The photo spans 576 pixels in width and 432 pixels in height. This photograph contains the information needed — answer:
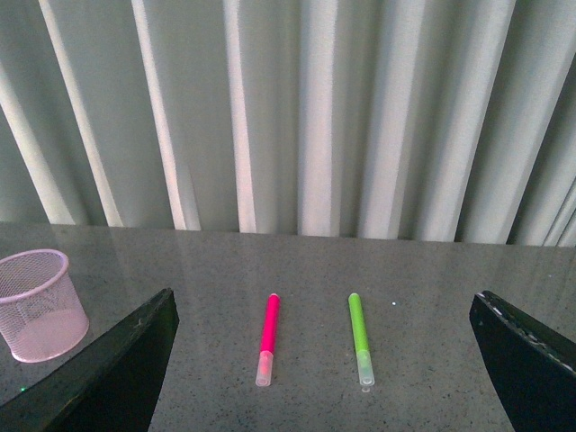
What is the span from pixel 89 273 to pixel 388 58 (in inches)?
21.65

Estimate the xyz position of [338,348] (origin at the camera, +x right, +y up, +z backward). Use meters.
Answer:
(0.059, -0.152, -0.422)

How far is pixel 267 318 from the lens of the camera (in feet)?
1.48

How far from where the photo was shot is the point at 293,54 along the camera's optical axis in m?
0.53

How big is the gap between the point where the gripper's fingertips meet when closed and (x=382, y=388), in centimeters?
32.8

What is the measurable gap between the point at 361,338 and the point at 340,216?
0.27m

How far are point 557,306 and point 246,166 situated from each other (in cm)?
49.7

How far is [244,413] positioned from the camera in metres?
0.35

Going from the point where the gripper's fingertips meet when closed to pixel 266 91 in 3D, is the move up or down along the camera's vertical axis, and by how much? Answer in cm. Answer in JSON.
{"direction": "up", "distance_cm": 21.9}

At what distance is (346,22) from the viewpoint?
474 millimetres

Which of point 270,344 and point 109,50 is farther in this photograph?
point 109,50

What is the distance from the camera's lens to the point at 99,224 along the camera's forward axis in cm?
72.3

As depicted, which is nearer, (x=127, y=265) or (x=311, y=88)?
(x=311, y=88)

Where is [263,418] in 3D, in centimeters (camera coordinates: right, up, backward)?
(-2.5, -19.4, -34.7)

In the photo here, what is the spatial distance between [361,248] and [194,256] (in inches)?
11.09

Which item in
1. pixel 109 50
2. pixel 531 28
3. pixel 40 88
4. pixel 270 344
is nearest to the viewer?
pixel 270 344

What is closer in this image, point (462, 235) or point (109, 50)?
point (109, 50)

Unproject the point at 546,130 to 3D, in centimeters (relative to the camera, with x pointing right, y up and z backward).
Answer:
(39.1, 13.7, -53.7)

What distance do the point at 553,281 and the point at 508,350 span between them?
0.57 meters

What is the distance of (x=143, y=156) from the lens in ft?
2.10

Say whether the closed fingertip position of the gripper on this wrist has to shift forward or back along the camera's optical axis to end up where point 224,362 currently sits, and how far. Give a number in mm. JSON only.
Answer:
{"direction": "forward", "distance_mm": 306}

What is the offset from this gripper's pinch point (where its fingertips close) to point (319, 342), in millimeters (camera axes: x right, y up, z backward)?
(29, -125, -331)

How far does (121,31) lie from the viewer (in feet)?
1.73

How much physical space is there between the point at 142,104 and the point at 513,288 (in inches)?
25.46

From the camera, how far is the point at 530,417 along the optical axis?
3.07 inches

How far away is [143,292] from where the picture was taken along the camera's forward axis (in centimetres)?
51.7

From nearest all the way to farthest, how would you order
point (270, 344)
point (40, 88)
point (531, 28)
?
point (270, 344) < point (531, 28) < point (40, 88)
